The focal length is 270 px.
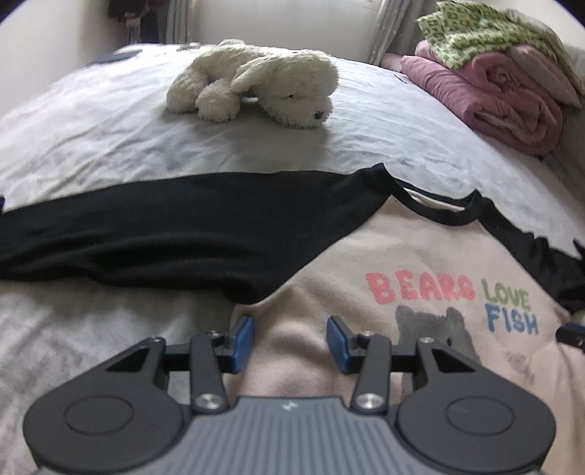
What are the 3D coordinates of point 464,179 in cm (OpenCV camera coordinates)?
(27.9, -12.4, 35.8)

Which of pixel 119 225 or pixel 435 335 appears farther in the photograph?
pixel 119 225

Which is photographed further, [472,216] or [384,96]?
[384,96]

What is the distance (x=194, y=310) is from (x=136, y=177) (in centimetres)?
17.1

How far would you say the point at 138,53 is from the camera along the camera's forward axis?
0.856 metres

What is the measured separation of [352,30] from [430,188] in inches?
84.00

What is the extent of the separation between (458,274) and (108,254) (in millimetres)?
287

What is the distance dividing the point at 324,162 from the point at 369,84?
59.7 cm

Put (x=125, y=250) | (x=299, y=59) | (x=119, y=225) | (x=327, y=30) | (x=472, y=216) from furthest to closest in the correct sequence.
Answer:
(x=327, y=30)
(x=299, y=59)
(x=472, y=216)
(x=119, y=225)
(x=125, y=250)

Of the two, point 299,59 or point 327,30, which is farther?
point 327,30

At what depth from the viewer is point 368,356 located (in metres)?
0.087

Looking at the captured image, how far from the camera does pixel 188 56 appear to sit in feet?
2.486

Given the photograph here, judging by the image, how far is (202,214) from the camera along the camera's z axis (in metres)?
0.211

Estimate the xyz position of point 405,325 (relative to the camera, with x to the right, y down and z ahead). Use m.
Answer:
(0.080, 0.047, 0.172)

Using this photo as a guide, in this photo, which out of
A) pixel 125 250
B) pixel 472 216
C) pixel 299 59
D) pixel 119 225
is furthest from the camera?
pixel 299 59

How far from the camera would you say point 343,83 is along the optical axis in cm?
63.1

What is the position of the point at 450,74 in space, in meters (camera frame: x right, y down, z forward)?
(0.563, -0.636, 0.667)

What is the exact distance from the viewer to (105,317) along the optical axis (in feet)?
0.477

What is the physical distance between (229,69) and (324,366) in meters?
0.433

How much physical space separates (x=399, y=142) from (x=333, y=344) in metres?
0.381

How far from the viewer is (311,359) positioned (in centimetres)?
14.9

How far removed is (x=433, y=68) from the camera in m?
0.745

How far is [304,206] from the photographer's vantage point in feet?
0.774
